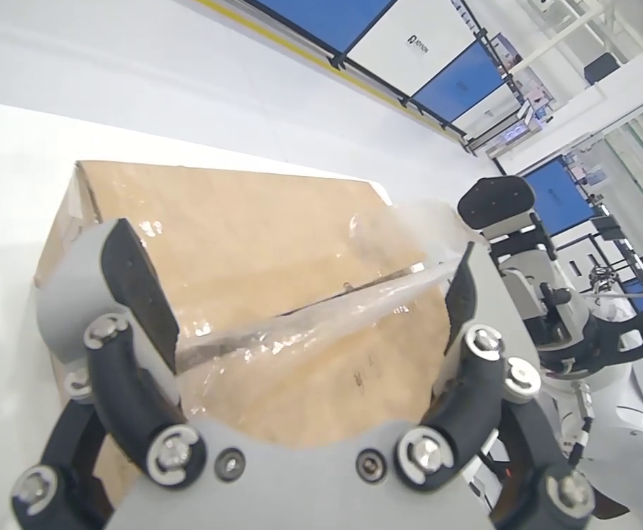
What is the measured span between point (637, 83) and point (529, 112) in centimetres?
132.1

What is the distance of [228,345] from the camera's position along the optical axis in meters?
0.17

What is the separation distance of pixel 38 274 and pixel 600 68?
260.60 inches

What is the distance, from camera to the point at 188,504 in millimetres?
56

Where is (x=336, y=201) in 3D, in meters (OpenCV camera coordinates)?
(0.016, -0.062, 0.327)

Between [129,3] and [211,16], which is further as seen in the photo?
[211,16]

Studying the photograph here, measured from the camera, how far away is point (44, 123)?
31.3 cm

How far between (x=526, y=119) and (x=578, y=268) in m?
3.53

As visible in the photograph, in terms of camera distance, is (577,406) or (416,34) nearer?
(577,406)

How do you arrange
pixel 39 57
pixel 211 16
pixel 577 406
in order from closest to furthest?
pixel 577 406 → pixel 39 57 → pixel 211 16

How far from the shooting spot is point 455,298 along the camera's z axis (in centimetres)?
11.0

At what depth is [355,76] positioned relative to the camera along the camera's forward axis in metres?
3.10

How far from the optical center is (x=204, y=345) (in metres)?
0.16

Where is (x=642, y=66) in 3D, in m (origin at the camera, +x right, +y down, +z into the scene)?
(4.091, -2.487, 3.865)

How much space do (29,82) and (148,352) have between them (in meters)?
1.41

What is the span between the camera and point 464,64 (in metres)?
3.51

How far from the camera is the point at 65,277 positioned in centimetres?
7.9
